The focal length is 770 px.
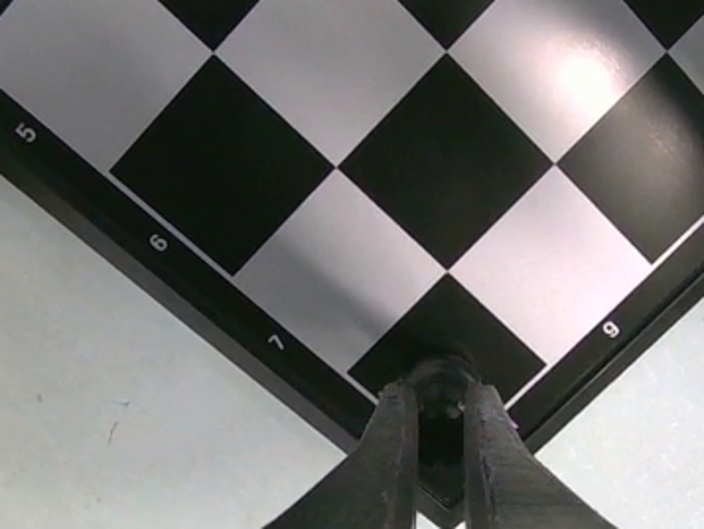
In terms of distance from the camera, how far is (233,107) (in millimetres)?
155

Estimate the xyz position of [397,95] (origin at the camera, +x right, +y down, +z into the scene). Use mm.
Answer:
(9, -33, 154)

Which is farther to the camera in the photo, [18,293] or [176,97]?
[18,293]

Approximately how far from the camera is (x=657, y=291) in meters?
0.163

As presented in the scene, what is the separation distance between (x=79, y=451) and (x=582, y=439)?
0.123 m

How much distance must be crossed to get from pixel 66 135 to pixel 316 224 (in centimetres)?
5.1

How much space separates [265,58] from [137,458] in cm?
10.2

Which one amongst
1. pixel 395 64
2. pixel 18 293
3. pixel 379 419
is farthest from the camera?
pixel 18 293

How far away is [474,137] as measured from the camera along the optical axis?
6.12 inches

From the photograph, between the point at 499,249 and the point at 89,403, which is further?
the point at 89,403

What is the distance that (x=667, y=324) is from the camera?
0.541 ft

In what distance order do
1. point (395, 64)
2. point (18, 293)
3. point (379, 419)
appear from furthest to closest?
1. point (18, 293)
2. point (395, 64)
3. point (379, 419)

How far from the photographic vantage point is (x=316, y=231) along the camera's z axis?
6.36 inches

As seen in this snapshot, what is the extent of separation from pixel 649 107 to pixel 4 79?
0.412 ft

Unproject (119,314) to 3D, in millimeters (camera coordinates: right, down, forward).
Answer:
(-52, 12, 183)

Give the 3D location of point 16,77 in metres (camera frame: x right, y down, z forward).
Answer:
(-0.062, -0.035, 0.155)

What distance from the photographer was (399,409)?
12.2 centimetres

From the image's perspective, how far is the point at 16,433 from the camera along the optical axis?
7.55 inches

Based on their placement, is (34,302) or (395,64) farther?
(34,302)

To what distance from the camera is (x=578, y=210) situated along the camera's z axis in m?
0.159

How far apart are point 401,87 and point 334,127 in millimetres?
15

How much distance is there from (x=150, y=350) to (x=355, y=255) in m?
0.057

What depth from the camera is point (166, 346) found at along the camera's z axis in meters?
0.185
